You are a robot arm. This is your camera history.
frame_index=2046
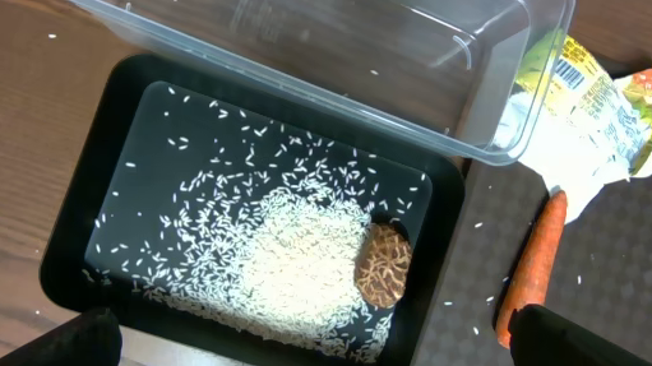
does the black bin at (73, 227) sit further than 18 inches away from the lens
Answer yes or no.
no

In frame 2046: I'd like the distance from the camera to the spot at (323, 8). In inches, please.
~13.4 inches

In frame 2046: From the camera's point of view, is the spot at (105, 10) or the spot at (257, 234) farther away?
the spot at (257, 234)

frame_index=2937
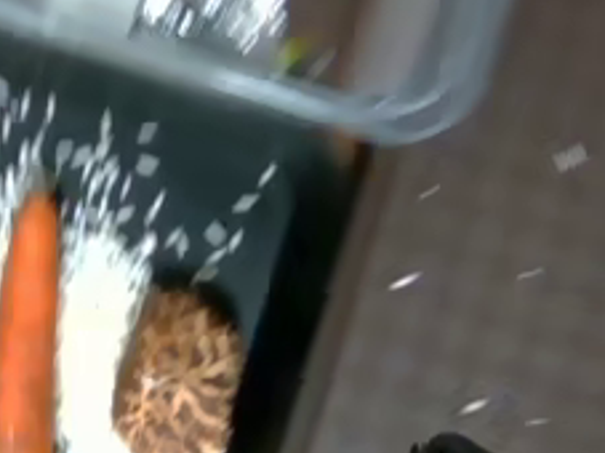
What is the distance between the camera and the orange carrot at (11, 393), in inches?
~11.0 inches

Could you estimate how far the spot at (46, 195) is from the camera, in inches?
~11.3 inches

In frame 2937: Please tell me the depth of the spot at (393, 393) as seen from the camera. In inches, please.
~13.0 inches

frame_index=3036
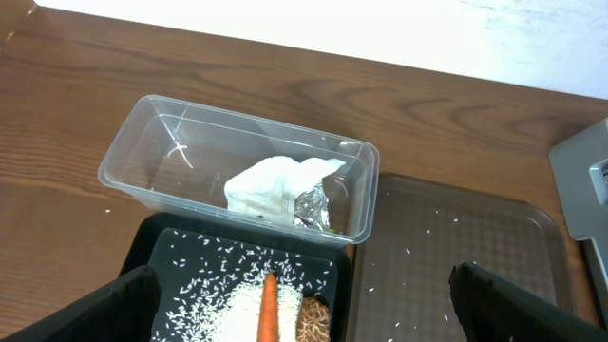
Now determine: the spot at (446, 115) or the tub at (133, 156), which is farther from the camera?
the spot at (446, 115)

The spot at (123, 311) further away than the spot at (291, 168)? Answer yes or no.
no

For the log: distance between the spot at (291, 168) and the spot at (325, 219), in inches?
~3.4 inches

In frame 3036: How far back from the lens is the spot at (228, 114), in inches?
~15.8 inches

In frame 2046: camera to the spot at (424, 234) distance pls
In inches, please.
~13.5 inches

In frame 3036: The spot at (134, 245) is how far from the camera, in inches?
~14.6 inches

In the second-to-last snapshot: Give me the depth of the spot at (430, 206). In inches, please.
~13.1 inches

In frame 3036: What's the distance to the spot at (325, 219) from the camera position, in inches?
~17.0 inches

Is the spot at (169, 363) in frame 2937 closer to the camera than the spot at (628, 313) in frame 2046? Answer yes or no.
yes

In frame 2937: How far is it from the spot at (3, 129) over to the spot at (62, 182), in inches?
~1.1 inches

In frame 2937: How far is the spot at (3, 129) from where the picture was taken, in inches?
~11.6 inches

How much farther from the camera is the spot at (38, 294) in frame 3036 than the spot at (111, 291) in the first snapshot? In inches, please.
2.2 inches

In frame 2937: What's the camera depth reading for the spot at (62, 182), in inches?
~11.8 inches

